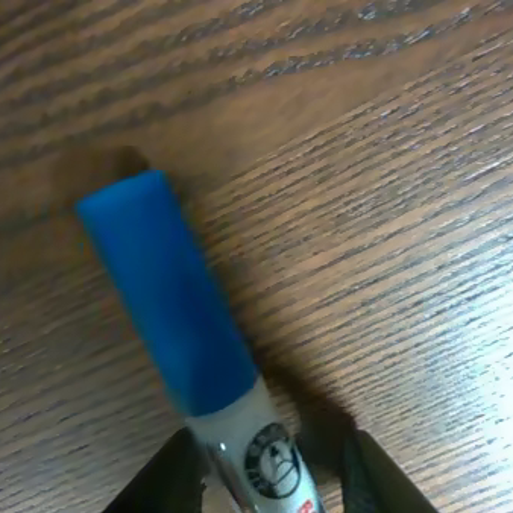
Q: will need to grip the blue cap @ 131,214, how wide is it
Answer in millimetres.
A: about 14 mm
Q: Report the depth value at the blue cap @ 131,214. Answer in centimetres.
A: about 7 cm
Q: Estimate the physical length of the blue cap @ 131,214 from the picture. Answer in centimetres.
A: about 4 cm
